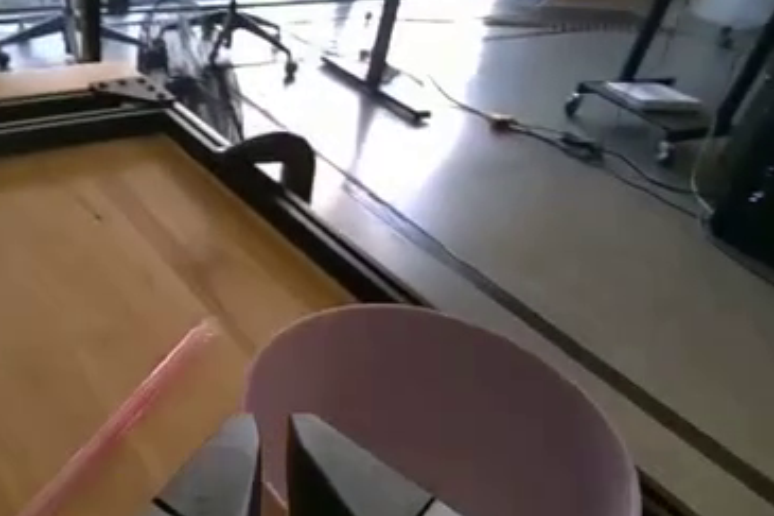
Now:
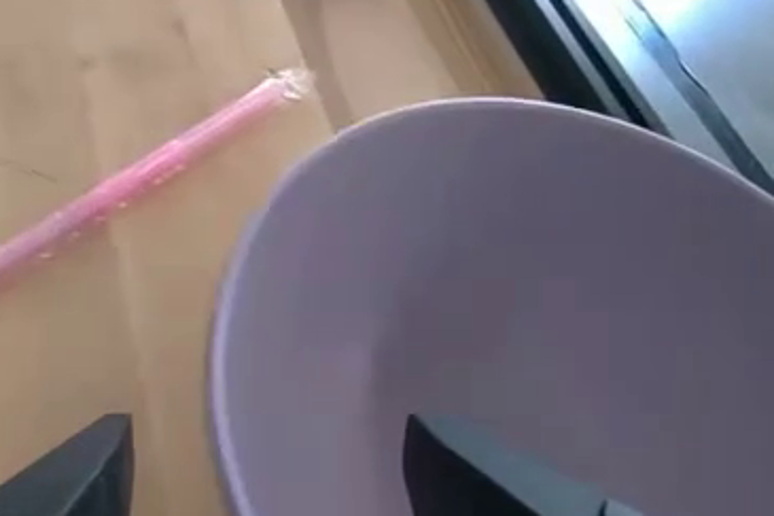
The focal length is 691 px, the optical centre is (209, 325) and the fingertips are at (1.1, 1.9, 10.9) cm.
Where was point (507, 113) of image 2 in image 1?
[351, 312]
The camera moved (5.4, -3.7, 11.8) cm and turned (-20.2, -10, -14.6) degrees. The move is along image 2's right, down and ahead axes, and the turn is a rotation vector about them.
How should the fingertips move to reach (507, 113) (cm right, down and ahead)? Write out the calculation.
In image 1: (351, 312)
Lens distortion: small, but the parallax is too slight for a reliable depth
Depth by eye ≈ 15.8 cm
Right of the camera = (x - centre x) · depth / focal length = (507 - 209) · 15.8 / 691 = 6.8 cm
Down from the camera = (y - centre y) · depth / focal length = (113 - 325) · 15.8 / 691 = -4.8 cm
Offset = (right, down, depth) - fingertips = (6.8, -4.8, 15.8) - (1.1, 1.9, 10.9) = (5.7, -6.7, 4.9) cm
Between the fingers? no
